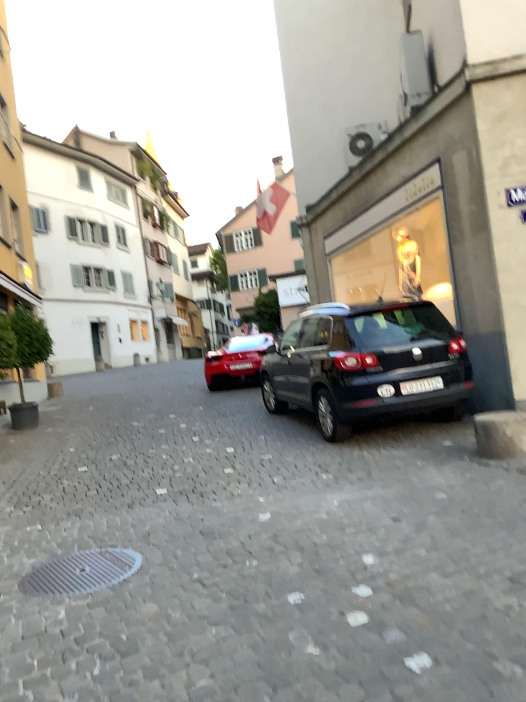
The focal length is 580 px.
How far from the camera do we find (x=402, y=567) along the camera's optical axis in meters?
3.25

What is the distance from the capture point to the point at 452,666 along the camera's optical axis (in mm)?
2285

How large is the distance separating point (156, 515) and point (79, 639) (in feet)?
6.00

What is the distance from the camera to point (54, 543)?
411cm

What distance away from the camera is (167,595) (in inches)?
122

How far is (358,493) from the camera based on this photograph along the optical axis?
4797 millimetres

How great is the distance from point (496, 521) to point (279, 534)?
1.50 metres

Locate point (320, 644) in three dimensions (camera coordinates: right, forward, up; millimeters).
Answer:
(255, 2498, -1305)

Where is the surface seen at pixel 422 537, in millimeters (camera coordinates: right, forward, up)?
(1036, 3725, -1255)

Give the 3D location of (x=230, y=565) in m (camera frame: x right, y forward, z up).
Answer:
(-0.19, 3.43, -1.32)

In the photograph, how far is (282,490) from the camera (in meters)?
4.98

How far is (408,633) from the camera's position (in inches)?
100

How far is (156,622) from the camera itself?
2.81 m

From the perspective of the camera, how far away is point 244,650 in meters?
2.50
